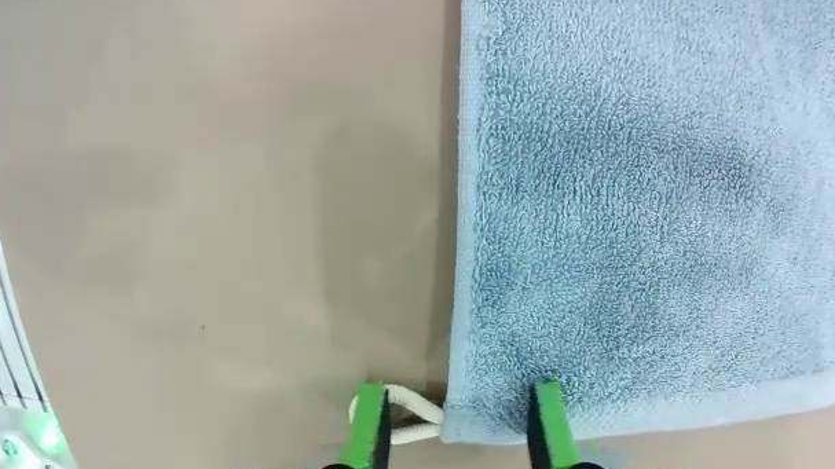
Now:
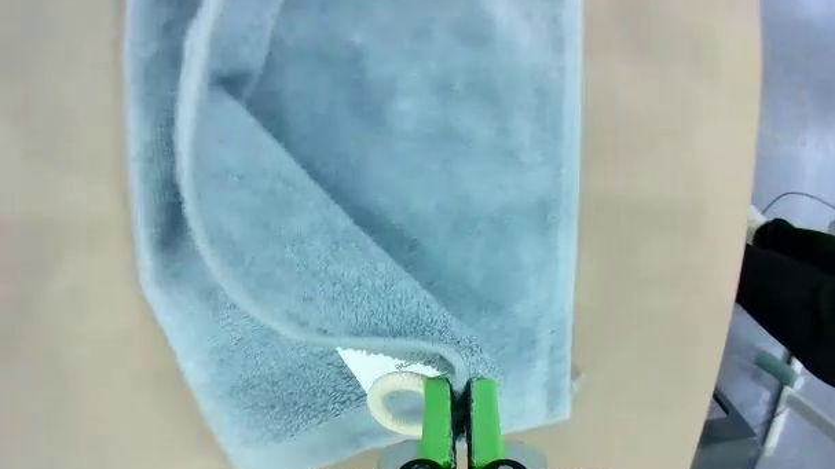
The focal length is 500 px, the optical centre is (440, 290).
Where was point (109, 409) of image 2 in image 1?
[727, 375]
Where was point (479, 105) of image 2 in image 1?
out of view
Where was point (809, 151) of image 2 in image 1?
out of view
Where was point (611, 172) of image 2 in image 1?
out of view
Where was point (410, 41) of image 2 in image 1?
out of view
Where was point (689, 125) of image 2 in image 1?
out of view
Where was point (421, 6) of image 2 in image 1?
out of view
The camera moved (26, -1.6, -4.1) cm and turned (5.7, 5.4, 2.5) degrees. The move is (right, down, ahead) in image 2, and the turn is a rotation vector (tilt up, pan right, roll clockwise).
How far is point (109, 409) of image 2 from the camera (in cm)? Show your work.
Same point in image 1: (727, 375)
Lens distortion: too large to triangulate
Depth by eye ~ 20.9 cm
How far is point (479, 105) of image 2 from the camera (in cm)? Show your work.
Same point in image 1: out of view, so can't triangulate
Depth by eye ~ 19.4 cm
